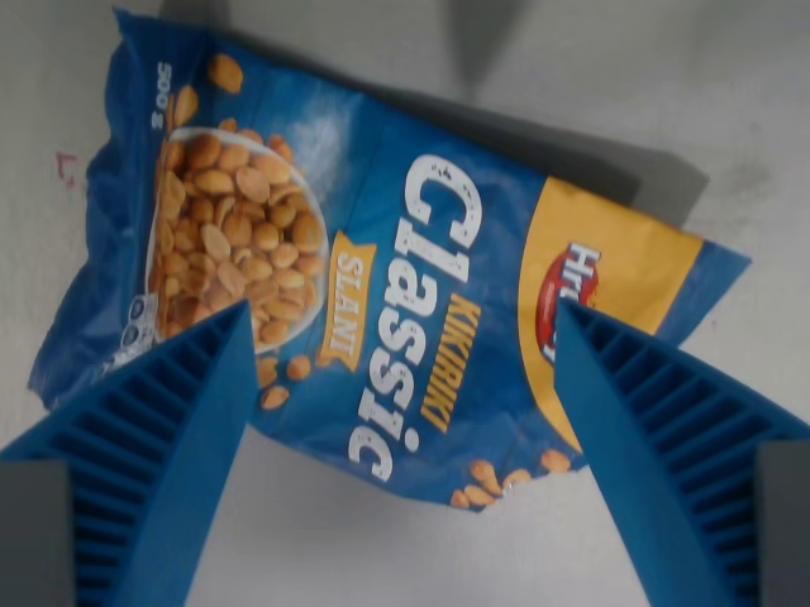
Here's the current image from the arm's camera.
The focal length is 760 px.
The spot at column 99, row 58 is 0.0 cm above the table.
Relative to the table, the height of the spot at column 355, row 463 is 2.0 cm.
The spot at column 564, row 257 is 2.8 cm above the table.
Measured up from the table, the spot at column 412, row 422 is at 2.2 cm.
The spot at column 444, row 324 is 2.0 cm above the table.
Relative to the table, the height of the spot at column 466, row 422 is 2.8 cm.
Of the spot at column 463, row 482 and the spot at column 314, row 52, the spot at column 463, row 482 is higher.
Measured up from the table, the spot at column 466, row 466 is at 3.0 cm.
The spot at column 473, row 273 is 2.1 cm above the table.
